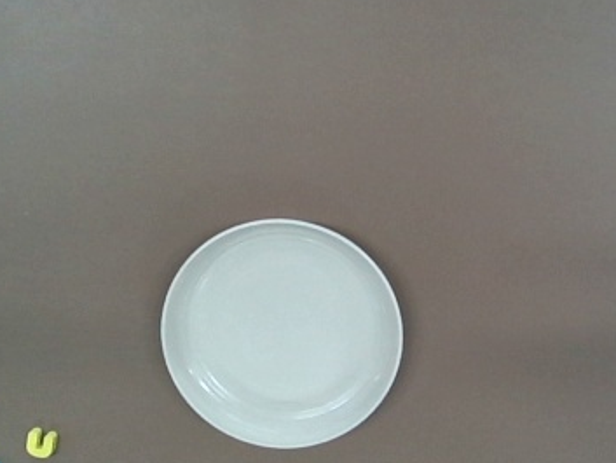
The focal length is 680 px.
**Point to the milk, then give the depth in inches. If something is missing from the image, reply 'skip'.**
skip

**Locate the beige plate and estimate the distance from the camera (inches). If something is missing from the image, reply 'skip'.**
(280, 332), 23 in

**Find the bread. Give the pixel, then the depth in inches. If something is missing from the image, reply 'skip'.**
skip

